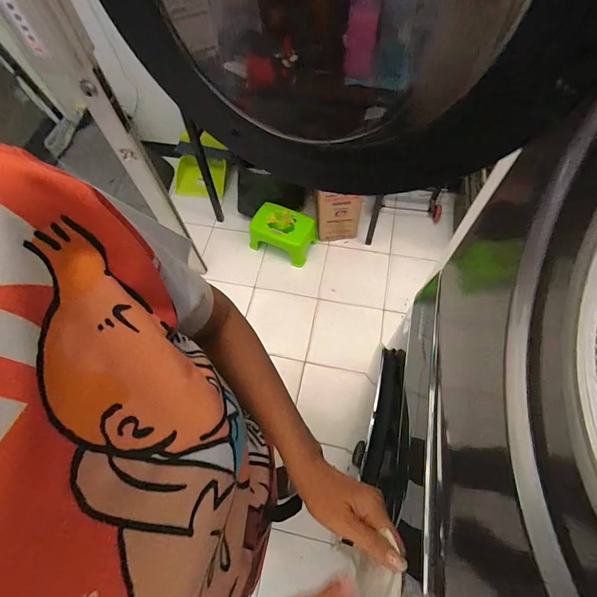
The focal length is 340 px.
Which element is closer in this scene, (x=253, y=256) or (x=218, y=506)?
(x=218, y=506)

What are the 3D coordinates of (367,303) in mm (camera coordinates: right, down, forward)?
(312, 21, 1552)

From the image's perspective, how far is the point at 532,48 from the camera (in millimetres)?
273

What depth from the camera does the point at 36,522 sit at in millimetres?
167

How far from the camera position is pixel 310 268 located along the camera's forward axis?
1651 mm

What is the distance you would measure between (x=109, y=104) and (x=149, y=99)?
978mm

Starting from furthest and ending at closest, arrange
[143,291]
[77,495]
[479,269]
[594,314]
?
[479,269] > [594,314] > [143,291] > [77,495]

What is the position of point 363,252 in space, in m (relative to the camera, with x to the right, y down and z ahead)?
(0.315, -0.225, 1.678)

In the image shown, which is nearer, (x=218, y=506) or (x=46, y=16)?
(x=218, y=506)

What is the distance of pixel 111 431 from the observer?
208 mm

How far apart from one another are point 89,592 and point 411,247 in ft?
5.422

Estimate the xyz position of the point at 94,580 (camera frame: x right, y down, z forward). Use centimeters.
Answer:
(-11.3, 15.6, 19.0)

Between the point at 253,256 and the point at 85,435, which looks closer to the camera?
the point at 85,435

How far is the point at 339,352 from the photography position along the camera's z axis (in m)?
1.488

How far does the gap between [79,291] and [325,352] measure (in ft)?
4.369

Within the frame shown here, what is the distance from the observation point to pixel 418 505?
89.3 centimetres

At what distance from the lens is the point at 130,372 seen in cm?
22.2

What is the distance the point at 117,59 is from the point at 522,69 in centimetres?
184.2

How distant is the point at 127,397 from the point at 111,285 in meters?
0.074

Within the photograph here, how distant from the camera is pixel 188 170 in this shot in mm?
1942

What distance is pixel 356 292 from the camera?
1.583 meters

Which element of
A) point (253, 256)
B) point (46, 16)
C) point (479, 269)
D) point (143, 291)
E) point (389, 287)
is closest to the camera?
point (143, 291)

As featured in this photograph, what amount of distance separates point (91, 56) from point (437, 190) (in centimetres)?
147.9
